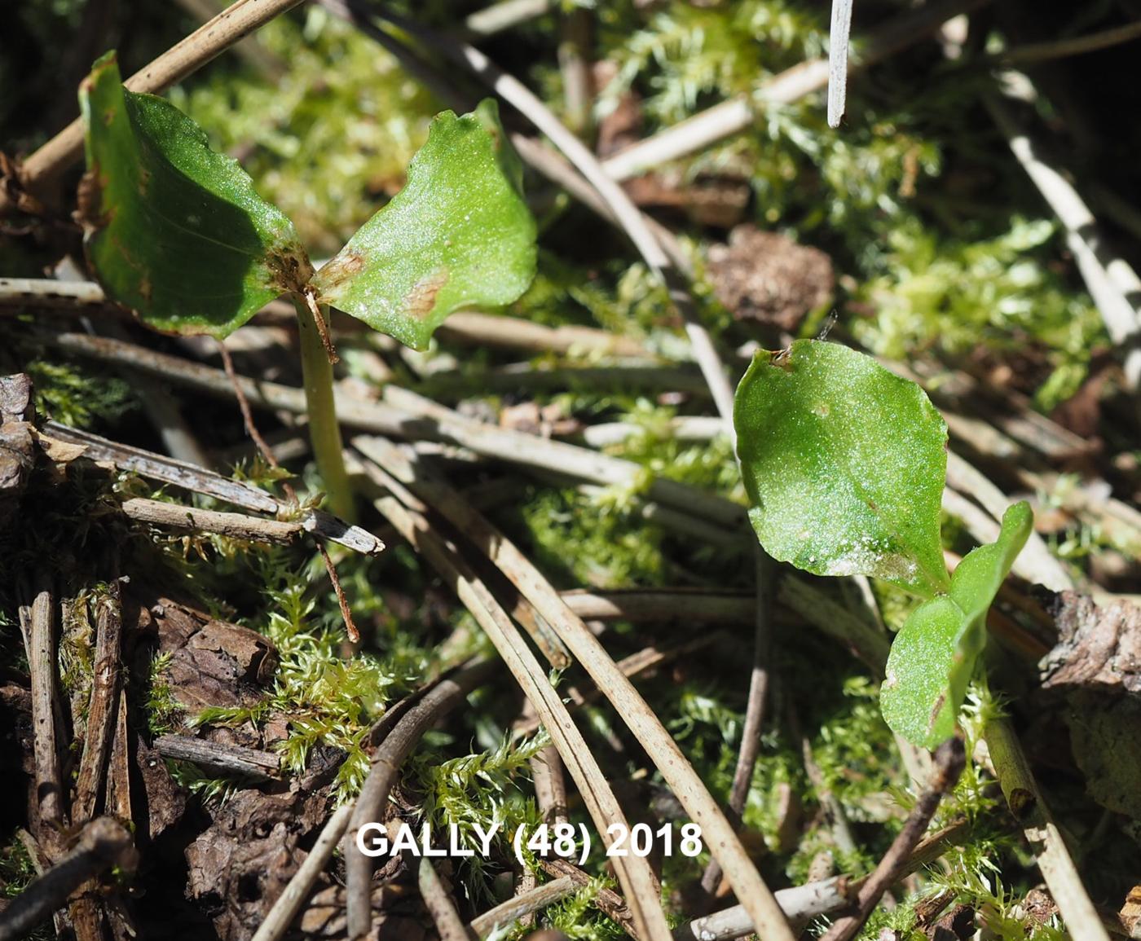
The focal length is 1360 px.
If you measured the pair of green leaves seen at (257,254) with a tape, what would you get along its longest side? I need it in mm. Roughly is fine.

29

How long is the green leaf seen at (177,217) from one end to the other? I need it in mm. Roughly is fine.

18

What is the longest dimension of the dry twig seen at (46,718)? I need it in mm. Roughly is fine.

17

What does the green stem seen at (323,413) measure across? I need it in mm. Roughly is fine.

2

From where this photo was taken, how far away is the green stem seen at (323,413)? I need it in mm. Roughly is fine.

98

